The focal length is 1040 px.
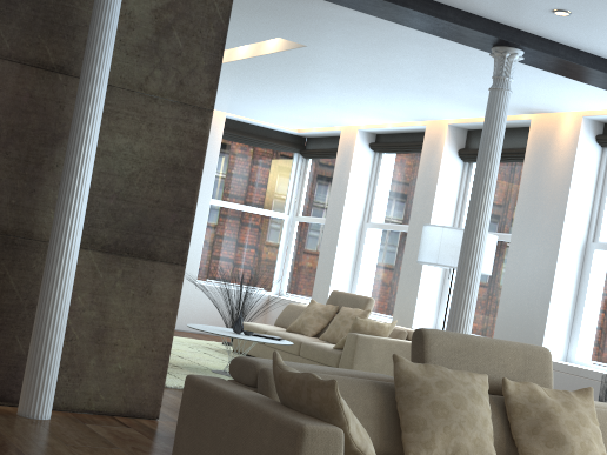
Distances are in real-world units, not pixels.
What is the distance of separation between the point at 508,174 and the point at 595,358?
2.41 m

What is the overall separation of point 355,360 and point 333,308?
161 cm

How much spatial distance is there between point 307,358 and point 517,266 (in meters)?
2.29

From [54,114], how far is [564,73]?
154 inches

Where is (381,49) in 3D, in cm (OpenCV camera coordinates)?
(64, -146, 864)

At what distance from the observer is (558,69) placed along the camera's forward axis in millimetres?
7875

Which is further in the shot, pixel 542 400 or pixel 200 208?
pixel 200 208

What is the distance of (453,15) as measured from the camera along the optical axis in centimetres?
703

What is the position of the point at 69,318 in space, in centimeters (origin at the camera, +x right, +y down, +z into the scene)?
(-142, 55, 625)

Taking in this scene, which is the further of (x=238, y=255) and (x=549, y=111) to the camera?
(x=238, y=255)

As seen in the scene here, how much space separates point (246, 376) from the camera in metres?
4.33

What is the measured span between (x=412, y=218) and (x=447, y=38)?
481 centimetres

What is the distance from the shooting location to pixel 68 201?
5907 mm

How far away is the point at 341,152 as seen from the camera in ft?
44.8

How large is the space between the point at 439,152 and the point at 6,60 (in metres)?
6.74

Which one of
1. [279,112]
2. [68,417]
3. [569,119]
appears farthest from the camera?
[279,112]

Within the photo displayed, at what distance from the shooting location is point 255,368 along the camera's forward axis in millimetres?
4288

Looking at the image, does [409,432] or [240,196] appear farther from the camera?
[240,196]

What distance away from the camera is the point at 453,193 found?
39.1 feet

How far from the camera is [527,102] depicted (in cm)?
984

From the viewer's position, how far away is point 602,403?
5.41 meters

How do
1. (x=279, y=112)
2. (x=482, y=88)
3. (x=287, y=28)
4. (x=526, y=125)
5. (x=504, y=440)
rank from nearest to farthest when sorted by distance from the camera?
(x=504, y=440) → (x=287, y=28) → (x=482, y=88) → (x=526, y=125) → (x=279, y=112)

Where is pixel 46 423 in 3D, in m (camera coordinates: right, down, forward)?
(-1.45, 1.11, 5.78)
